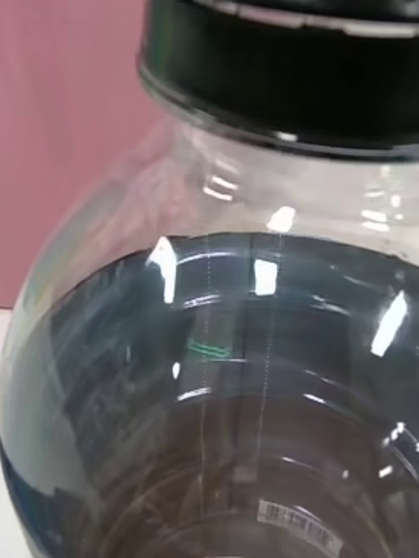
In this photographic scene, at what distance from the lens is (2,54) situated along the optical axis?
0.603ft

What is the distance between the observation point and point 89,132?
0.211 metres

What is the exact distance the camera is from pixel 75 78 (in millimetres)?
197

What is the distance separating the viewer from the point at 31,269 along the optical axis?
0.768 feet

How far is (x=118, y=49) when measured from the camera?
199 mm

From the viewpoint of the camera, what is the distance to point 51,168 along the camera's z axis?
8.41 inches

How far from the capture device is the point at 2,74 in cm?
18.8

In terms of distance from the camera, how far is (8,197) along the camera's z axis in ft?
0.712

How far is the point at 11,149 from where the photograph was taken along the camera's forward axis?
8.07 inches
